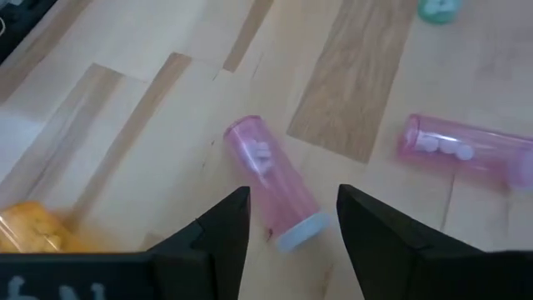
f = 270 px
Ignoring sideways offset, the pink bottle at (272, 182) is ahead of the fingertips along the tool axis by 0.025 meters.
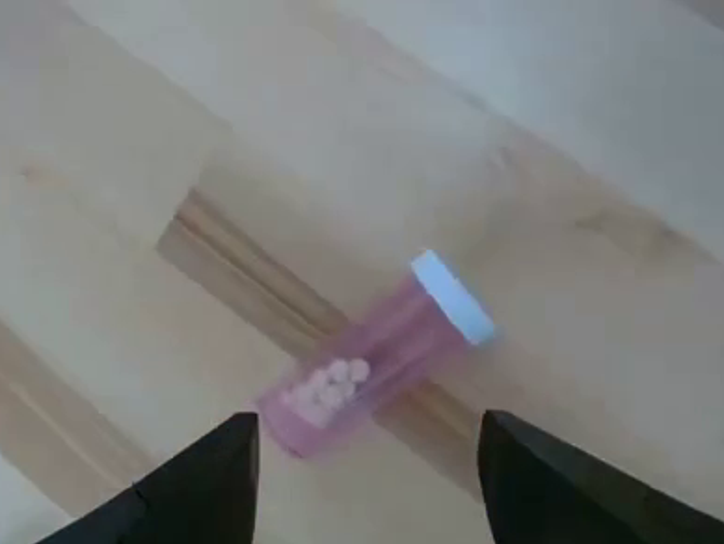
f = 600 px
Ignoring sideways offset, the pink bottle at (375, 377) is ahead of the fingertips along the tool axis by 0.062 meters.
